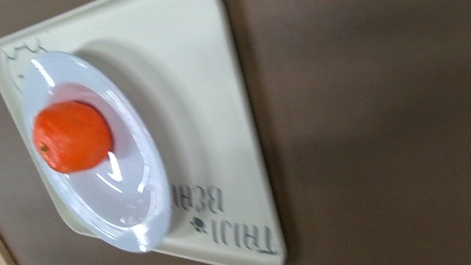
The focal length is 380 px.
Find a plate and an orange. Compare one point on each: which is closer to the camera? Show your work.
Plate: at (120, 198), depth ≈ 44.9 cm
Orange: at (72, 136), depth ≈ 36.5 cm
Compare the depths: 36.5 < 44.9
Answer: orange
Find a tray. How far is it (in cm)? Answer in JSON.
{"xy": [157, 36], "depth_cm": 31.3}
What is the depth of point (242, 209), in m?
0.35
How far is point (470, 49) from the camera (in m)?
0.20
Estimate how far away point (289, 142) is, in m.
0.29
